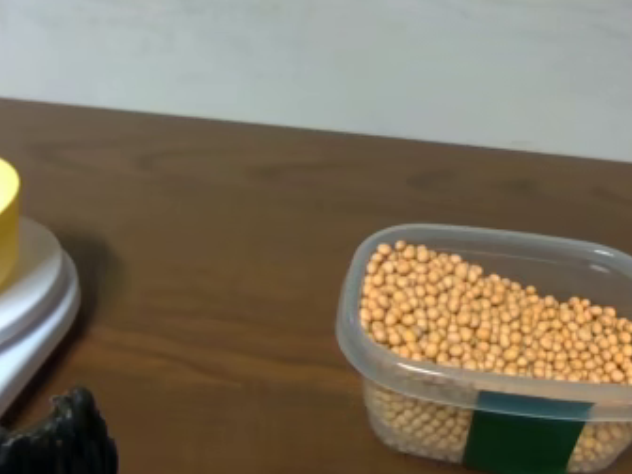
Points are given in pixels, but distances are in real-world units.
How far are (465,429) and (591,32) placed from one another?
0.432m

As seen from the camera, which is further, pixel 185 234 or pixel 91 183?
pixel 91 183

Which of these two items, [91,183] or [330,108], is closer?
[91,183]

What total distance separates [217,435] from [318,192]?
25.0 centimetres

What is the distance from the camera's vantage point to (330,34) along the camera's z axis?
0.575 metres

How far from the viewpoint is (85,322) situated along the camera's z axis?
1.226 ft

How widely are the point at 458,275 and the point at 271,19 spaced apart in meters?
0.367

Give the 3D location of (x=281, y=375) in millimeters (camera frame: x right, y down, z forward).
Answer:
(-18, 75, 337)

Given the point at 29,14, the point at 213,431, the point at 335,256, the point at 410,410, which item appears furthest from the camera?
the point at 29,14

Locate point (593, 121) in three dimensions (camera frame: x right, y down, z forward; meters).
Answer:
(0.278, -0.116, 0.578)

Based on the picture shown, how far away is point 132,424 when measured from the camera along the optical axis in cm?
31.1

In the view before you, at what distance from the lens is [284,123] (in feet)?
2.058

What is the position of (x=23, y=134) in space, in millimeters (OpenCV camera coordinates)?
(-263, -94, 596)

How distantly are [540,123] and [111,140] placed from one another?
0.410 m

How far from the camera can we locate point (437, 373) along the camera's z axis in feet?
0.769

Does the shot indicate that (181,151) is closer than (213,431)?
No

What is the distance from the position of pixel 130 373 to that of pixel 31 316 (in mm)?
56

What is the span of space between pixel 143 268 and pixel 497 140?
1.208ft

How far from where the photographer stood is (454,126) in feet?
1.979

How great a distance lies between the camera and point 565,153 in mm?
598

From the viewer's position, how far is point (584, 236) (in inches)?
17.89

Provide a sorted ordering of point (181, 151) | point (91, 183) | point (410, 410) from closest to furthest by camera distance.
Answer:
1. point (410, 410)
2. point (91, 183)
3. point (181, 151)

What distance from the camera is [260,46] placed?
1.938 ft
